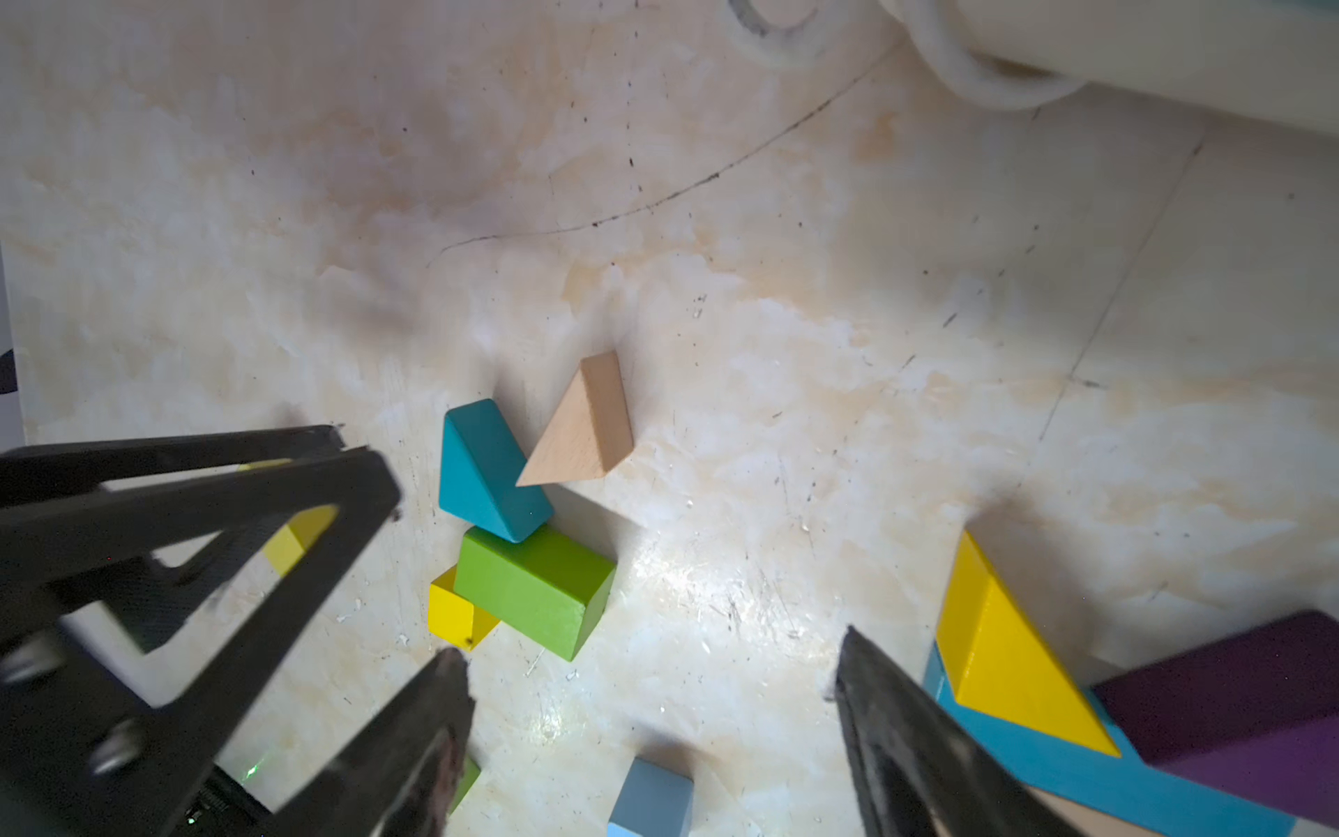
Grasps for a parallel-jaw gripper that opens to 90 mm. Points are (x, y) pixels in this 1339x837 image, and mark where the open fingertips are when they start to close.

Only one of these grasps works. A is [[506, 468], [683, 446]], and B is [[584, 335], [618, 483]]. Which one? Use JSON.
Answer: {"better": "B", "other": "blocked"}

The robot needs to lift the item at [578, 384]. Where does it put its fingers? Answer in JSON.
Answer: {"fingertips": [[561, 368], [611, 495]]}

